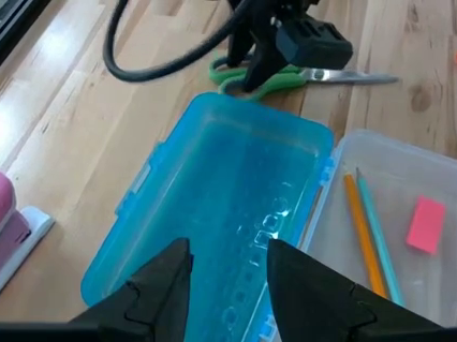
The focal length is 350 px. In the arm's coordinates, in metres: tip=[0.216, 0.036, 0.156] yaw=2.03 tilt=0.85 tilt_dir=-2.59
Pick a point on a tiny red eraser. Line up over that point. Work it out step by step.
Tiny red eraser: pixel (423, 237)
Spot straight below the gripper: (241, 332)
Gap right in the picture ~ 0.149 m
Gap up in the picture ~ 0.068 m
Picture right, in the arm's axes = (cos(yaw), sin(yaw)) = (cos(2.03), sin(2.03)) = (-0.443, 0.896)
Picture up, in the arm's axes = (-sin(yaw), cos(yaw)) = (-0.896, -0.443)
Move = gap right * picture right + gap up * picture up = 0.149 * (-0.443, 0.896) + 0.068 * (-0.896, -0.443) = (-0.127, 0.103) m
New position = tip + move = (0.216, 0.036) + (-0.127, 0.103) = (0.089, 0.139) m
Length of the move = sqrt((-0.127)**2 + 0.103**2) = 0.164 m
Lined up to begin with (within 0.02 m)? 0.164 >= 0.02, so no
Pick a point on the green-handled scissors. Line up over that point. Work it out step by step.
Green-handled scissors: pixel (294, 76)
Spot straight below the gripper: (241, 332)
Gap right in the picture ~ 0.069 m
Gap up in the picture ~ 0.247 m
Picture right, in the arm's axes = (cos(yaw), sin(yaw)) = (cos(2.03), sin(2.03)) = (-0.443, 0.896)
Picture up, in the arm's axes = (-sin(yaw), cos(yaw)) = (-0.896, -0.443)
Move = gap right * picture right + gap up * picture up = 0.069 * (-0.443, 0.896) + 0.247 * (-0.896, -0.443) = (-0.252, -0.048) m
New position = tip + move = (0.216, 0.036) + (-0.252, -0.048) = (-0.036, -0.012) m
Length of the move = sqrt((-0.252)**2 + (-0.048)**2) = 0.257 m
Lined up to begin with (within 0.02 m)? 0.257 >= 0.02, so no
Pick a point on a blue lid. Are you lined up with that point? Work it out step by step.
Blue lid: pixel (223, 191)
Spot straight below the gripper: (241, 332)
Gap right in the picture ~ -0.010 m
Gap up in the picture ~ 0.122 m
Picture right, in the arm's axes = (cos(yaw), sin(yaw)) = (cos(2.03), sin(2.03)) = (-0.443, 0.896)
Picture up, in the arm's axes = (-sin(yaw), cos(yaw)) = (-0.896, -0.443)
Move = gap right * picture right + gap up * picture up = -0.010 * (-0.443, 0.896) + 0.122 * (-0.896, -0.443) = (-0.105, -0.063) m
New position = tip + move = (0.216, 0.036) + (-0.105, -0.063) = (0.111, -0.027) m
Length of the move = sqrt((-0.105)**2 + (-0.063)**2) = 0.122 m
Lined up (within 0.02 m)? 0.122 >= 0.02, so no
